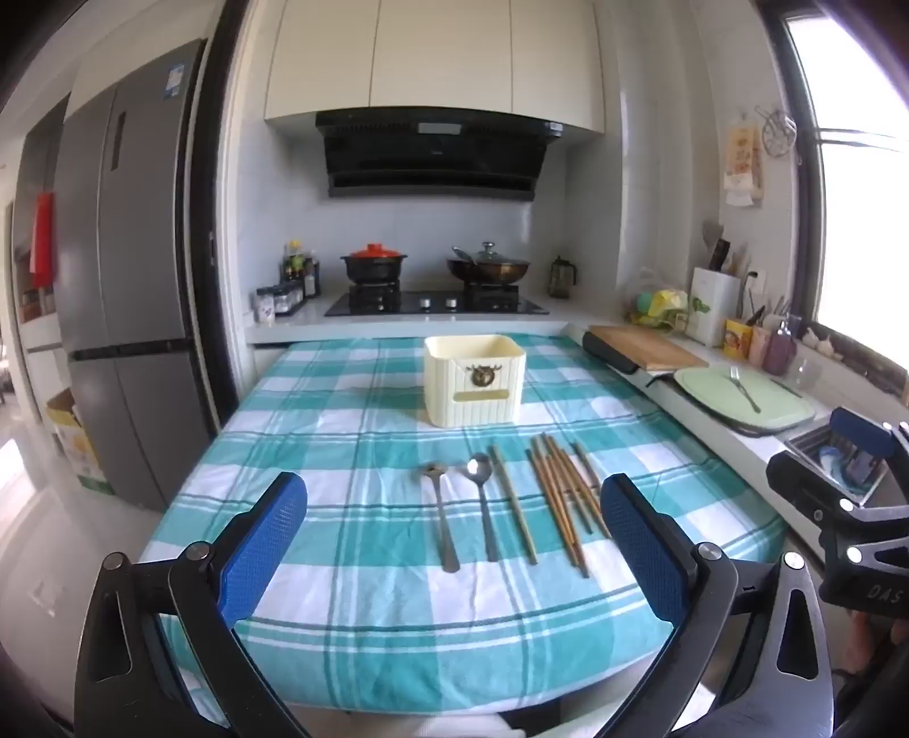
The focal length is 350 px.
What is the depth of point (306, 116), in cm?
91.4
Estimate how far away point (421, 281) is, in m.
1.557
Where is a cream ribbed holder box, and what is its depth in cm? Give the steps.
Position in the image: (471, 375)
Edge pixels: (424, 382), (523, 379)
Size in the image = √((523 − 424)² + (382 − 379)²) = 99 px
True size ≈ 16.8 cm
Depth = focal length × true size / size in the image = 350 × 16.8 / 99 = 59.4 cm
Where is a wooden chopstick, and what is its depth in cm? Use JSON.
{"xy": [493, 449], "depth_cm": 53.3}
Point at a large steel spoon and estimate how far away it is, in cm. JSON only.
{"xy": [433, 470], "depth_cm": 48.4}
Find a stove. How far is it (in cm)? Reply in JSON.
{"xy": [364, 298], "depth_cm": 121.4}
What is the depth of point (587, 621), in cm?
25.7
